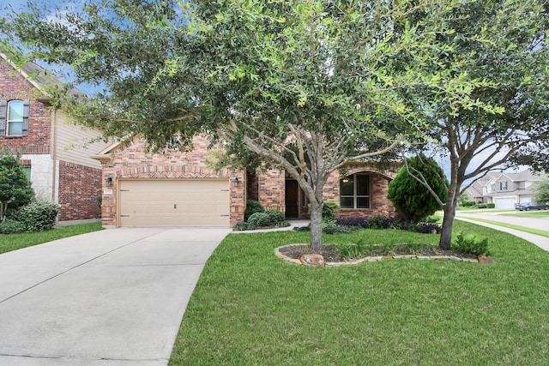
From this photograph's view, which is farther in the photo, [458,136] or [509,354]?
[458,136]

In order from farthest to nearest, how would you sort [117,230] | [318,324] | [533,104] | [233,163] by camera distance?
[117,230]
[233,163]
[533,104]
[318,324]

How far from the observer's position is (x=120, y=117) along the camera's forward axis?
18.1 feet

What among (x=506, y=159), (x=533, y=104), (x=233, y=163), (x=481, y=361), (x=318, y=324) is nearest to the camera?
(x=481, y=361)

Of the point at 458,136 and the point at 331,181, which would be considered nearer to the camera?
the point at 458,136

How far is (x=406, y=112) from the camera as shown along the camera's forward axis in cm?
392

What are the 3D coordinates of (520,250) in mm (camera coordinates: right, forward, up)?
(5880, 7570, -1621)

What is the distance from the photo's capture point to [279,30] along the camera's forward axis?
3.99m

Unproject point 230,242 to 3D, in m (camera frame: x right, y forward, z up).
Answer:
(-1.18, 8.48, -1.59)

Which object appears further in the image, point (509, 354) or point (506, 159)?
point (506, 159)

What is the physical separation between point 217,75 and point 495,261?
6.33 m

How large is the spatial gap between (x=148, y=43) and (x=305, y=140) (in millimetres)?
3379

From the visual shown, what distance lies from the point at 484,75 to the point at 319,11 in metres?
2.97

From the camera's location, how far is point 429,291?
4.45 m

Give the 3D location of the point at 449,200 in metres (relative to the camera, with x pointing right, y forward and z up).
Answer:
(3.76, 6.78, -0.37)

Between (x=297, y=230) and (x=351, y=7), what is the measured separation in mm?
7873

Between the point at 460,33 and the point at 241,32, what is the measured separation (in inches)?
138

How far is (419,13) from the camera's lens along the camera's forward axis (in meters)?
4.83

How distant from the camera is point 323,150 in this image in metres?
7.06

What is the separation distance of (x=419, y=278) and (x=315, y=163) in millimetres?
2911

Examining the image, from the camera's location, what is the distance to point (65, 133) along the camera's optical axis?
13680 millimetres

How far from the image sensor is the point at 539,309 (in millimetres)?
3906

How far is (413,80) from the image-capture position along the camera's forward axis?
354cm
